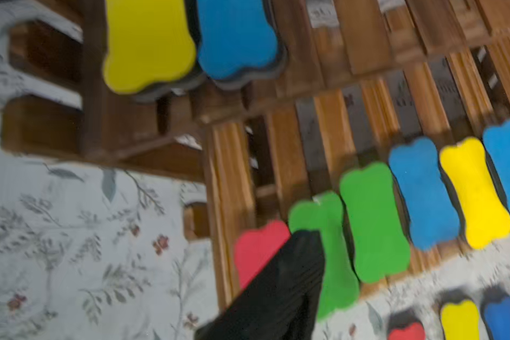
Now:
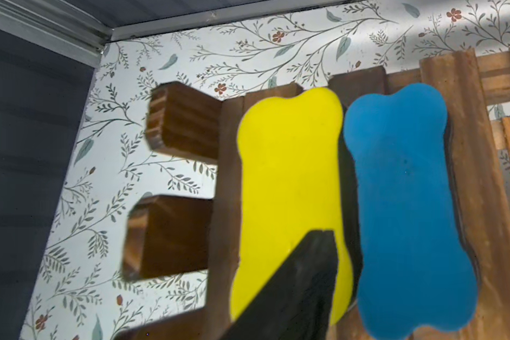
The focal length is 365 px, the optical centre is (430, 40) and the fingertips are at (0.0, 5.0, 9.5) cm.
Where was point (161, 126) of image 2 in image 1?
out of view
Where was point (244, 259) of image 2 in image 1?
[112, 50]
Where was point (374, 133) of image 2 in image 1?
out of view
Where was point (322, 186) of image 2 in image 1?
[171, 4]
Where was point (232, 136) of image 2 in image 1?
out of view
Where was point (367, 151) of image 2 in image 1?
out of view
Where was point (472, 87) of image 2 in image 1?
out of view
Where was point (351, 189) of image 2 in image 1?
[192, 4]
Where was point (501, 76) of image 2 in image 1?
out of view
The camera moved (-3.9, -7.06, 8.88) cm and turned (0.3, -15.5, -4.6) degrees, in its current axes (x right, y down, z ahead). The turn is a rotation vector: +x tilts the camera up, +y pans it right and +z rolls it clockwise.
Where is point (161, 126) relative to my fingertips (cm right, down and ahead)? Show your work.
Match in image 1: out of view, so can't triangulate
Depth by eye ≈ 12.8 cm
Right of the camera ≈ -9.5 cm
Down from the camera ≈ 2.8 cm
From the fingertips = (right, down, depth) - fingertips = (-9.5, 2.8, 12.8) - (0.0, 5.0, 9.5) = (-9.5, -2.2, 3.3) cm
Would closing now pinch that exact spot? no
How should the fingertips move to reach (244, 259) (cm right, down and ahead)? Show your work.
Match in image 1: (112, 50)
Lens distortion: small
With the camera's turn undone = (112, 50) rotated by (-0.3, 15.5, 4.6) degrees = (255, 32)
Parallax in y = 32 - 259 = -227 px
Pixels from centre = 32 - 40 = -8 px
Depth = (focal length · move down - pixels from centre · move ahead) / parallax = (365 · (-7.06) - (-8) · 8.88) / (-227) = (-2576.9 - (-71.04)) / (-227) = -2505.86 / (-227) = 11.0 cm
Right of the camera ≈ -5.6 cm
Down from the camera ≈ 6.2 cm
From the fingertips = (right, down, depth) - fingertips = (-5.6, 6.2, 11.0) - (0.0, 5.0, 9.5) = (-5.6, 1.2, 1.5) cm
Would closing now pinch that exact spot? no
